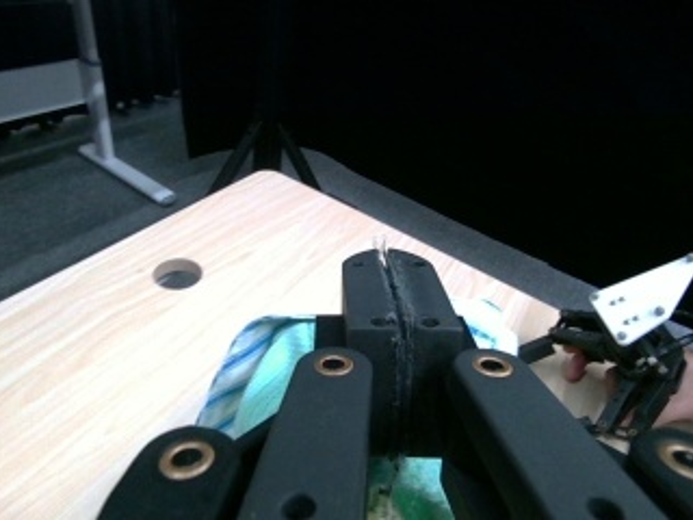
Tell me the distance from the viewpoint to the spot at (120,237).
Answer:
About 1.529 m from the camera.
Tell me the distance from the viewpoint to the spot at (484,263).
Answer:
About 1.611 m from the camera.
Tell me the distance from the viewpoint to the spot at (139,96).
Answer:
About 2.267 m from the camera.
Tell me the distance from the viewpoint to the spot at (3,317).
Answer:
About 0.419 m from the camera.
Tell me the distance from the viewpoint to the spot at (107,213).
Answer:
About 1.608 m from the camera.
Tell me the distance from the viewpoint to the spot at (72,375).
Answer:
About 0.386 m from the camera.
